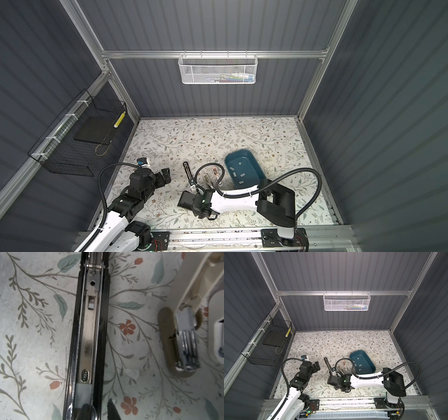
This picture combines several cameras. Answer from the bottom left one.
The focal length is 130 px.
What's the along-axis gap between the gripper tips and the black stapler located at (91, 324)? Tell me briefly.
1.6 inches ahead.
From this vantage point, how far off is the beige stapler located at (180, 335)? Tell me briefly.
About 4.6 inches from the camera.
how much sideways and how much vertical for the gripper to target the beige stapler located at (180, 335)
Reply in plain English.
Needs 2.9 inches to the right and 1.4 inches up to point at the beige stapler located at (180, 335).
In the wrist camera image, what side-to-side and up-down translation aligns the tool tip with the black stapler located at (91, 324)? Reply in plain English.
Needs 0.2 inches to the left and 1.8 inches up to point at the black stapler located at (91, 324).
